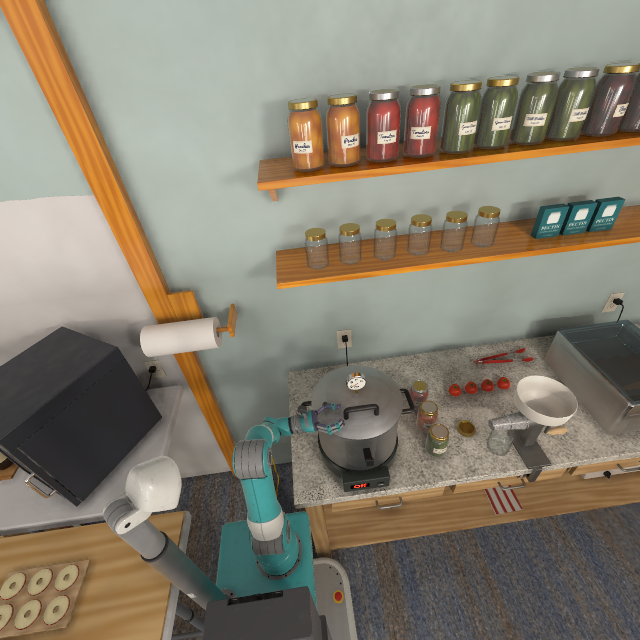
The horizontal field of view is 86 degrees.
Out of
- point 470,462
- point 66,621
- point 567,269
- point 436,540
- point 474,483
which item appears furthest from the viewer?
point 436,540

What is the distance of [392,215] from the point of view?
129.3 centimetres

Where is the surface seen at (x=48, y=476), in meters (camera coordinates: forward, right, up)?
(1.142, -0.905, -0.521)

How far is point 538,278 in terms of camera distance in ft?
5.120

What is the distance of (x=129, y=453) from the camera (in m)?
1.431

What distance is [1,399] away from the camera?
1.108 m

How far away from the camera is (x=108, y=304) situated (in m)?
1.398

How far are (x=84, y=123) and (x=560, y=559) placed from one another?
275.4 centimetres

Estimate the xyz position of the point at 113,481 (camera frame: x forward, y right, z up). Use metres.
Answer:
(1.342, -0.808, -0.632)

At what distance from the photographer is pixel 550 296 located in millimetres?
1637

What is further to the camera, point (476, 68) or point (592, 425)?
point (592, 425)

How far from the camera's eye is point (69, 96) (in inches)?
36.61

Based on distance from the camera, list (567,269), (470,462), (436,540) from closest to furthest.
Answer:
(470,462) → (567,269) → (436,540)

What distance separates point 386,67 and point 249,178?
528 millimetres

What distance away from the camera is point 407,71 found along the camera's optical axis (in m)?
1.016

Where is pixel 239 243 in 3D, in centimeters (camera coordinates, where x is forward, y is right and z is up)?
(129.6, -30.4, 28.9)

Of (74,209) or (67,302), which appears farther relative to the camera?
(67,302)

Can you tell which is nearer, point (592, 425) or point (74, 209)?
point (74, 209)

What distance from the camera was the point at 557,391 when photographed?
120.8 cm

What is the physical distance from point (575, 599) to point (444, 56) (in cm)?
238.5

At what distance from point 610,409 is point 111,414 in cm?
190.6

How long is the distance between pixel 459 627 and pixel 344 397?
1383 millimetres

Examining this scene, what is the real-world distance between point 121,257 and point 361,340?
3.542 feet
